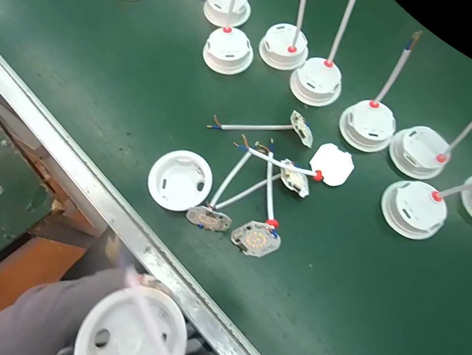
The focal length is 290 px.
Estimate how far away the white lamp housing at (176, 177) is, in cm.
35.6
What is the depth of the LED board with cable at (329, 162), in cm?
35.6
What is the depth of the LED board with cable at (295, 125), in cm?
38.2
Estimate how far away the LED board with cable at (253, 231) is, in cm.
34.4
